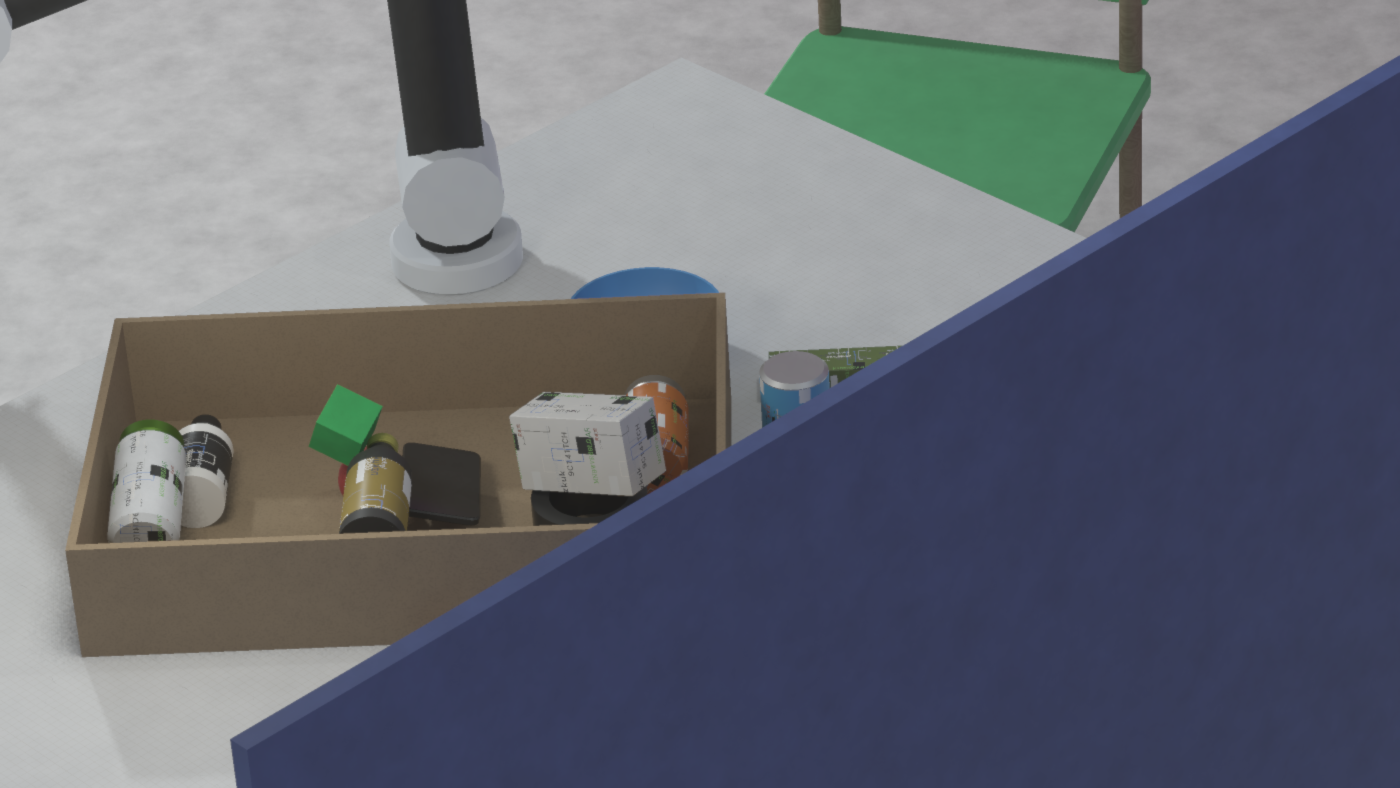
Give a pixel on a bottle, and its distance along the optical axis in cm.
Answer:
(205, 471), 432.1 cm

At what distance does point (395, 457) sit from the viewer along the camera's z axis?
4229 millimetres

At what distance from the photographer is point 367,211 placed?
616.5 cm

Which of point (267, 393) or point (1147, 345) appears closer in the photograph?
point (1147, 345)

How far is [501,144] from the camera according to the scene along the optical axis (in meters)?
6.302

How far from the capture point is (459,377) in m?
4.477

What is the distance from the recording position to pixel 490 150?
15.313 feet

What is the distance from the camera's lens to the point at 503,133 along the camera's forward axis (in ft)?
20.761

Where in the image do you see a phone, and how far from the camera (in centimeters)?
[444, 483], 430.9 centimeters

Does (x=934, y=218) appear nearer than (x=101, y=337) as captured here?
Yes

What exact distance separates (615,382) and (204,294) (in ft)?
5.356

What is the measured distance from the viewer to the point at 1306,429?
424.8 centimetres

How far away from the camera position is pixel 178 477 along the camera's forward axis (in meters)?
4.257

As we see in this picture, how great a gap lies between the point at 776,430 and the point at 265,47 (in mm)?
3017

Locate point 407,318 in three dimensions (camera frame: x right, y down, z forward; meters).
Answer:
(-0.286, -0.074, 4.440)

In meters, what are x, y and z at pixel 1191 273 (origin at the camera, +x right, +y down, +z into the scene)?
(0.435, -0.107, 4.018)

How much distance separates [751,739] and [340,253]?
3.739 feet

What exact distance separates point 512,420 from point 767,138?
78.6cm

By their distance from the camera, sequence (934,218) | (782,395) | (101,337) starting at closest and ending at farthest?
(782,395)
(934,218)
(101,337)
